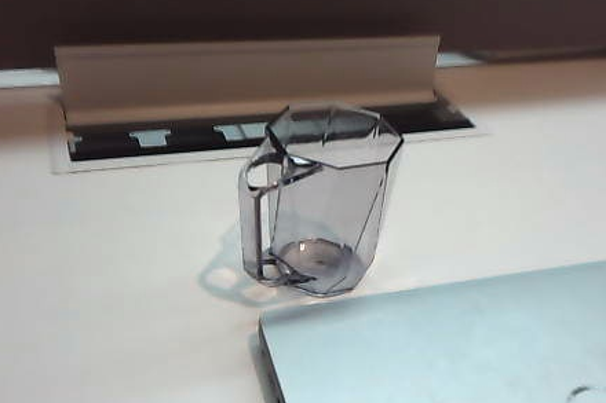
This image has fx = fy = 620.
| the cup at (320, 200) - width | 0.090 m |
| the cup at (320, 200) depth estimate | 0.355 m |
